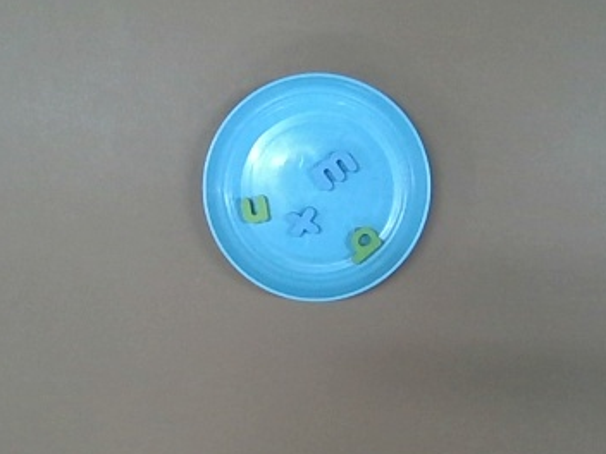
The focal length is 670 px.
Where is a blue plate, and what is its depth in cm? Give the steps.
Location: (317, 176)
Edges: (316, 74), (316, 300)
Size in pixels = 300 − 74 = 226 px
Physical size ≈ 19.8 cm
Distance = focal length × physical size / size in pixels = 670 × 19.8 / 226 = 58.7 cm
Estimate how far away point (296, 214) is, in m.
0.606
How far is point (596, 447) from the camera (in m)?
0.630
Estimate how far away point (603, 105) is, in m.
0.589
